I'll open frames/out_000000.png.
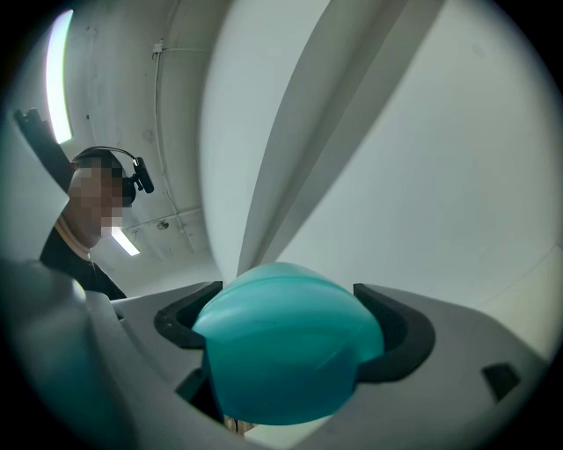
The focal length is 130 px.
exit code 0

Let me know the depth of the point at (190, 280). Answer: About 8.5 feet.
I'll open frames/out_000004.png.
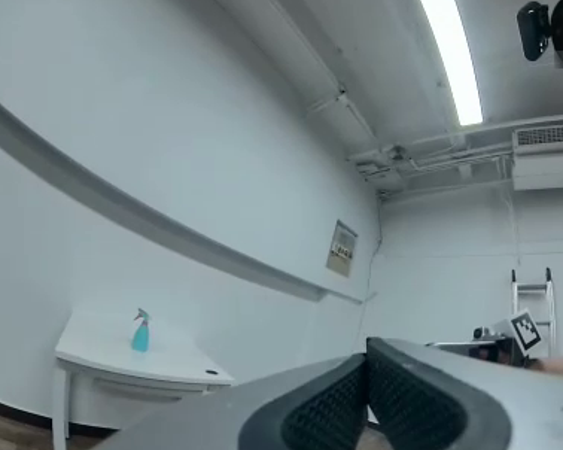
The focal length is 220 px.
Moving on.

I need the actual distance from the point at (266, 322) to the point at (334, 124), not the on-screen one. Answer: About 6.7 feet.
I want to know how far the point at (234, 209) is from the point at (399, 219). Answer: About 7.1 feet.
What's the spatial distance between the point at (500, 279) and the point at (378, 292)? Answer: About 4.5 feet.
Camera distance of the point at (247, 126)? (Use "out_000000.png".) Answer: About 1.2 feet.
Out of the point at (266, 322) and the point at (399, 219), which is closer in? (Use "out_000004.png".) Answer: The point at (266, 322).
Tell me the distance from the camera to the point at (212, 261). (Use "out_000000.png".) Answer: About 10.0 feet.
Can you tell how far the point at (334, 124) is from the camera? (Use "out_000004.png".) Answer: About 7.4 feet.
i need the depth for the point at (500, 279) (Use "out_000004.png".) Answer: About 4.8 feet.
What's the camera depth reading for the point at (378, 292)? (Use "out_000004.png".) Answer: About 8.0 feet.
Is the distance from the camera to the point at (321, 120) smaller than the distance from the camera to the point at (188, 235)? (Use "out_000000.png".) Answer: Yes.
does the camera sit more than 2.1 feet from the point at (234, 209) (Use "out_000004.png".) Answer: Yes.
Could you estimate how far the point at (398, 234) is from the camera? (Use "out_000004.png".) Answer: About 8.6 feet.
